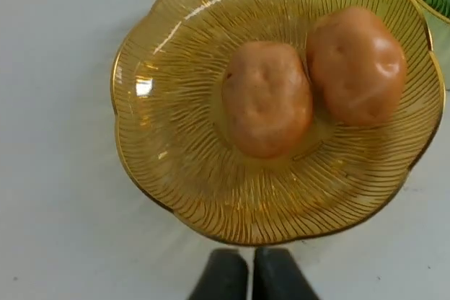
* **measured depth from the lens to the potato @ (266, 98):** 17.8in
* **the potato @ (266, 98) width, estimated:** 2.5in
